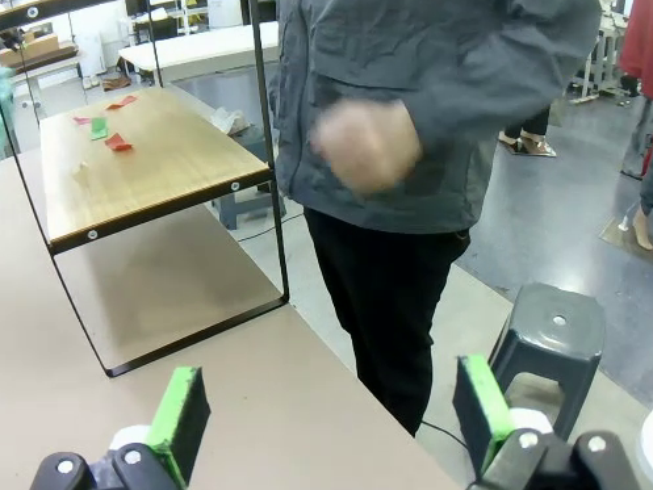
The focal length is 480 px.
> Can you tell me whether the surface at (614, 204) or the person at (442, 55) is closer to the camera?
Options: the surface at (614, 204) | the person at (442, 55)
the person at (442, 55)
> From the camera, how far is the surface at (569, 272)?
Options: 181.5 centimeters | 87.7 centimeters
181.5 centimeters
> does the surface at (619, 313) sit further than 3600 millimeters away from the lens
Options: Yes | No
No
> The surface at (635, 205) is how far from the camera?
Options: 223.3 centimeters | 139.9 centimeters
223.3 centimeters
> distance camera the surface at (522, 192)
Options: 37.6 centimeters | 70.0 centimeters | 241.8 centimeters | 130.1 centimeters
241.8 centimeters
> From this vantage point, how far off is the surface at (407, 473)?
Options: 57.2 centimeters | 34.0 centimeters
34.0 centimeters
